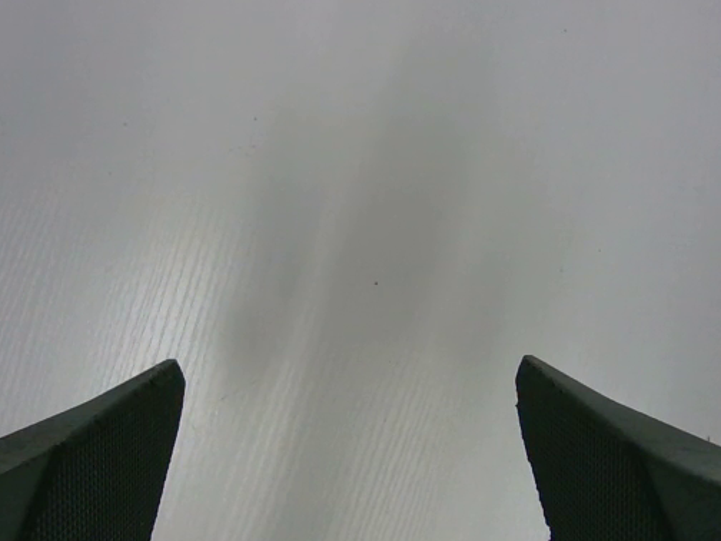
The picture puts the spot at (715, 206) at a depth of 342 mm.
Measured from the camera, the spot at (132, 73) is 284 mm away.
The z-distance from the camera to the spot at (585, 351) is 323 mm.
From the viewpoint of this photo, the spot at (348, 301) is 300 mm away.
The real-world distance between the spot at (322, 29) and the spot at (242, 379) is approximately 189 mm.
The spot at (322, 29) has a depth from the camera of 302 mm.
